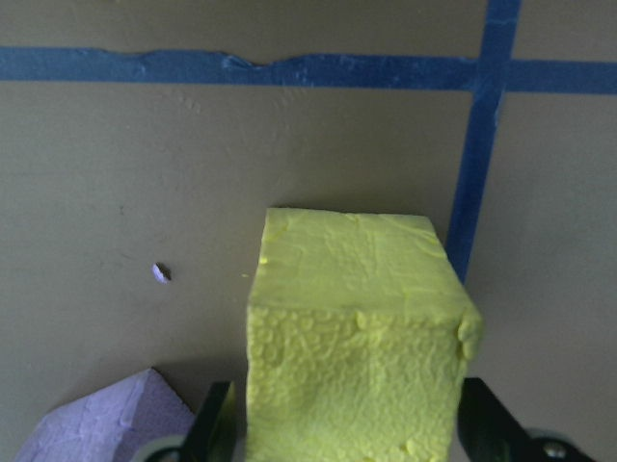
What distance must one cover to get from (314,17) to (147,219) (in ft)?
0.30

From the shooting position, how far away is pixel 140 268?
0.17 metres

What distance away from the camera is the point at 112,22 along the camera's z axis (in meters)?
0.14

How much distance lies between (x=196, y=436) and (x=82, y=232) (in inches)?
3.65

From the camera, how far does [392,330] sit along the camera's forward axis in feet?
0.36

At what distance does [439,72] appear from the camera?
0.14 m

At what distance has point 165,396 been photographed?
0.19m

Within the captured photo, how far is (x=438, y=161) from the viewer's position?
0.16 metres

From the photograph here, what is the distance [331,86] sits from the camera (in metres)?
0.15

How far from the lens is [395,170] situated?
0.522 feet

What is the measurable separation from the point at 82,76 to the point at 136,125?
0.071ft

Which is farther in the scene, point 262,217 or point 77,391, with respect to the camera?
point 77,391

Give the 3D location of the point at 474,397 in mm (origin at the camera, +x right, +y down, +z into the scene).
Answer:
(49, 50, 135)

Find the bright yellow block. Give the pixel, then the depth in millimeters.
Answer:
(351, 326), 109 millimeters

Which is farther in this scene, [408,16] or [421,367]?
[408,16]

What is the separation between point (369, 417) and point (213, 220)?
8.8 centimetres

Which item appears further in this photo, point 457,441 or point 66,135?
point 457,441

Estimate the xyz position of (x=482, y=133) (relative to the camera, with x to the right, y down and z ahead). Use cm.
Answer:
(5.9, -3.4, 15.4)

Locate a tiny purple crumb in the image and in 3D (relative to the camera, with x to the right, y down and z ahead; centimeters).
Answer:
[162,273], at (-5.9, 1.7, 17.5)
